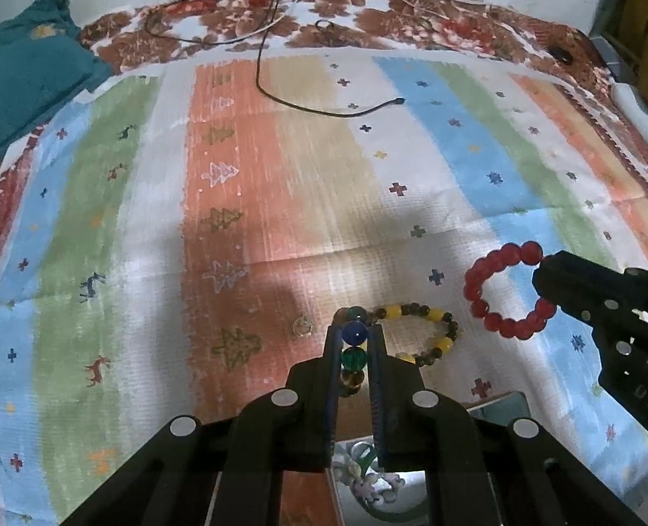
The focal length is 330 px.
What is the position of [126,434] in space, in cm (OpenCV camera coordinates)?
(-16.2, 13.7, 20.1)

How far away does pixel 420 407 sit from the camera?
73mm

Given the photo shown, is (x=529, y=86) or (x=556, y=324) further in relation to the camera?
(x=529, y=86)

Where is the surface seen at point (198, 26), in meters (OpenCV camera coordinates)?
(-0.281, -0.497, 0.523)

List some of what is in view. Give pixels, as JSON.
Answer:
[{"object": "multicoloured bead bracelet", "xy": [354, 359]}, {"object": "red bead bracelet", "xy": [476, 290]}, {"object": "yellow-and-dark bead bracelet", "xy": [428, 327]}, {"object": "small ring", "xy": [303, 327]}, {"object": "teal cloth", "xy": [13, 83]}, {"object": "black cable", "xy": [327, 112]}]

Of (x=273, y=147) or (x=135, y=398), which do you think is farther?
(x=273, y=147)

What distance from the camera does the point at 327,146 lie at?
0.376m

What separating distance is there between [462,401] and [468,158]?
0.305 m

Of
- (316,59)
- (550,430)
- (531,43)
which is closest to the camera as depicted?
(550,430)

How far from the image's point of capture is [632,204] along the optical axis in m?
0.401

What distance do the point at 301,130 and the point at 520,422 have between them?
1.286 ft

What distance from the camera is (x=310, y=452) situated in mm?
66

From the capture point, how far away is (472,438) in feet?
0.199

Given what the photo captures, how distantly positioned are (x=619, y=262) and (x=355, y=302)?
1.313 ft

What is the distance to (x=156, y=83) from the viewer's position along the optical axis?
42.9cm

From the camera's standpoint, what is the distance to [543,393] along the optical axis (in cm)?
23.7

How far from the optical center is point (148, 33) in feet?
1.689

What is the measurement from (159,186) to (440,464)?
0.364 metres
